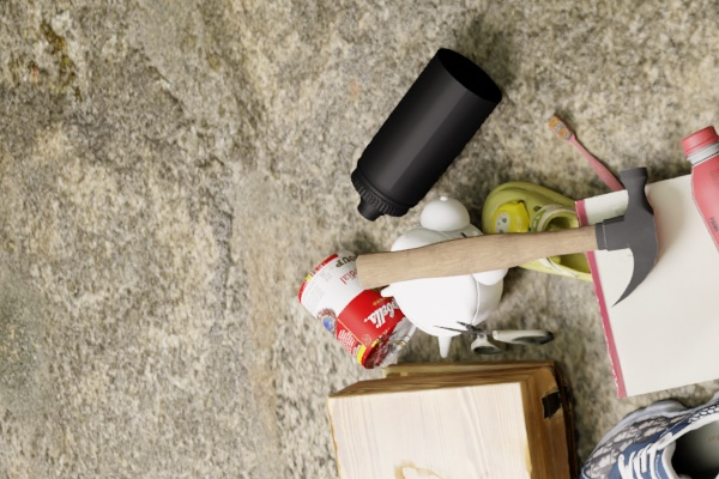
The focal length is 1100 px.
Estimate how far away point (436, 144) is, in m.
1.174
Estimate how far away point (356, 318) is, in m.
1.249
